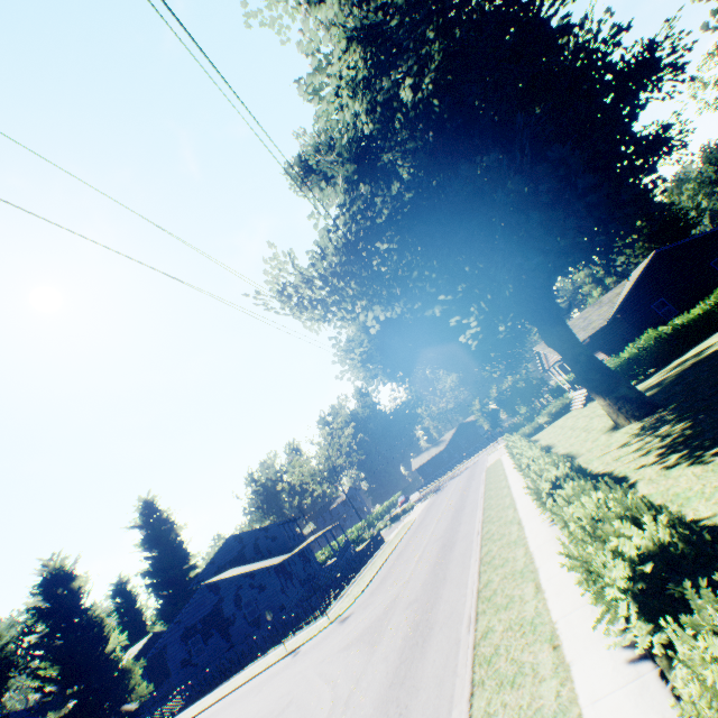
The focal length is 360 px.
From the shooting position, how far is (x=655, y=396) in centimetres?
1827

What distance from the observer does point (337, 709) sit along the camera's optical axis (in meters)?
9.88

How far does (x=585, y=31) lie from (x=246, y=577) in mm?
44558

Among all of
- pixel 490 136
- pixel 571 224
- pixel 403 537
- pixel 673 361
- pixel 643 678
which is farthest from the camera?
pixel 403 537

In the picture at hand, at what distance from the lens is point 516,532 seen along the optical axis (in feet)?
43.0

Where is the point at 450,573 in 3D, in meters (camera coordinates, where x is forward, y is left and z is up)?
(14.16, -3.61, -8.47)

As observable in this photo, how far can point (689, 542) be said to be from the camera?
526cm

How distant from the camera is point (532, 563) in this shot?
32.5 ft

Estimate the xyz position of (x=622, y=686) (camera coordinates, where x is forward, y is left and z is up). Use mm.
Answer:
(4820, -3532, -4391)

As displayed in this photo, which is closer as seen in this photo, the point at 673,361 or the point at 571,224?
the point at 571,224

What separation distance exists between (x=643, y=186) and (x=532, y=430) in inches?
1119

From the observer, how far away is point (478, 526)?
59.0 ft

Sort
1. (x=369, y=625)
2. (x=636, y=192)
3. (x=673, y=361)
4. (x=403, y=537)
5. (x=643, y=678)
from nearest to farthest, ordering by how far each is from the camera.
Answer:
(x=643, y=678), (x=636, y=192), (x=369, y=625), (x=673, y=361), (x=403, y=537)

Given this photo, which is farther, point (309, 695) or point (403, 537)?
point (403, 537)

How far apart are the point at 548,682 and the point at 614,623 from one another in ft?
4.74

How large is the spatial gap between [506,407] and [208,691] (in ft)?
140

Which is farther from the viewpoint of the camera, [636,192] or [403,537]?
[403,537]

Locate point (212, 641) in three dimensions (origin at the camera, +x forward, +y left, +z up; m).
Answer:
(30.16, 12.30, -23.70)

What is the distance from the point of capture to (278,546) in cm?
4147

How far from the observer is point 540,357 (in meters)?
37.2

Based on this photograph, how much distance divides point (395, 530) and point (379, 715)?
1333 inches

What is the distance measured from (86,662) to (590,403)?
45.8 m

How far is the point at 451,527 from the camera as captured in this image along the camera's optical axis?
21.9 metres
